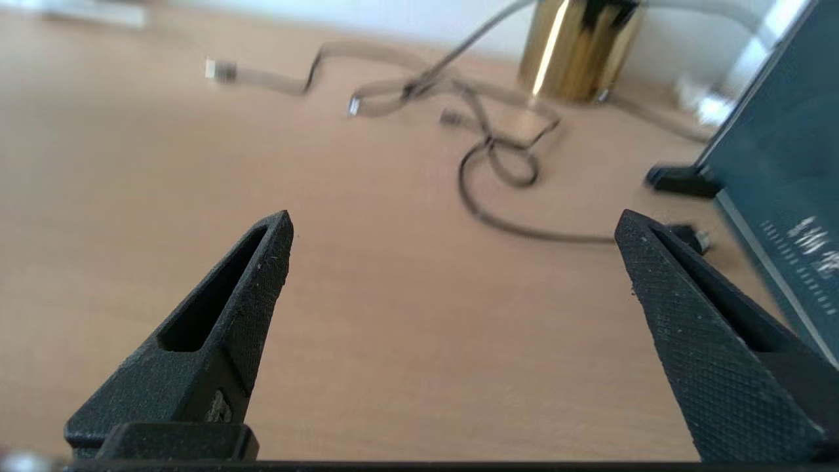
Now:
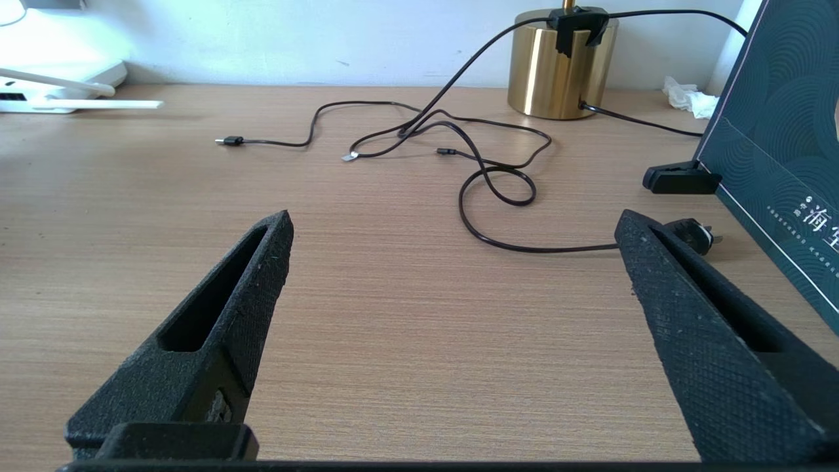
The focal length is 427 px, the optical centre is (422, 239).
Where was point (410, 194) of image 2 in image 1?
[410, 160]
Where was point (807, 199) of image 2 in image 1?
[804, 221]
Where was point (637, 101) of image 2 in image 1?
[647, 96]
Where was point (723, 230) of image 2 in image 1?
[718, 239]
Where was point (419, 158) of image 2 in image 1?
[422, 123]
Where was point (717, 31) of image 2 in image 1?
[738, 36]
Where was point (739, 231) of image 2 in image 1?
[733, 241]
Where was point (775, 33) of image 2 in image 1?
[807, 47]
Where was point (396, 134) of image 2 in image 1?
[401, 94]
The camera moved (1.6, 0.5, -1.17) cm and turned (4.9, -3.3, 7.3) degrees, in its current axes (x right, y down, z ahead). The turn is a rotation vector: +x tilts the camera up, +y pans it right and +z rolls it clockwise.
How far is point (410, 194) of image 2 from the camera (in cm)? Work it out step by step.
Match in image 1: (410, 160)
Lens distortion: small
With the camera's turn undone = (410, 160) rotated by (-4.9, 3.3, -7.3) degrees = (427, 198)
Shift in x = 427 − 410 = 17 px
Pixels from centre = 427 − 422 = 5 px
Depth = (focal length × move right − pixels from centre × move ahead) ÷ shift = (427 × 1.6 − 5 × (-1.17)) ÷ 17 = (683.2 − (-5.85)) ÷ 17 = 689.05 ÷ 17 = 40.5 cm
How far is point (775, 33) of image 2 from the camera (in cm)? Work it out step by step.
Match in image 1: (807, 47)
Lens distortion: small
With the camera's turn undone = (807, 47) rotated by (-4.9, 3.3, -7.3) degrees = (811, 32)
Shift in x = 811 − 775 = 36 px
Pixels from centre = 811 − 422 = 389 px
Depth = (focal length × move right − pixels from centre × move ahead) ÷ shift = (427 × 1.6 − 389 × (-1.17)) ÷ 36 = (683.2 − (-455.13)) ÷ 36 = 1138.33 ÷ 36 = 31.6 cm
